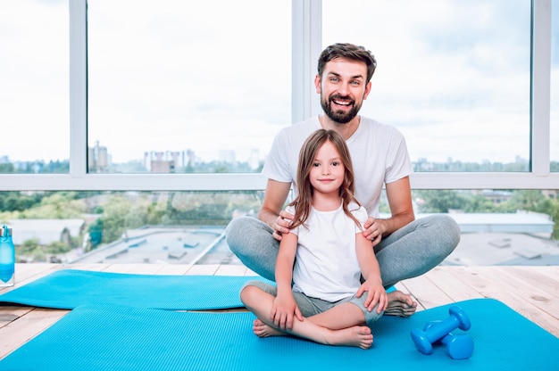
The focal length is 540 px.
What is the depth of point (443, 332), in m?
1.52
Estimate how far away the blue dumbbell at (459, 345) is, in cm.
144.3
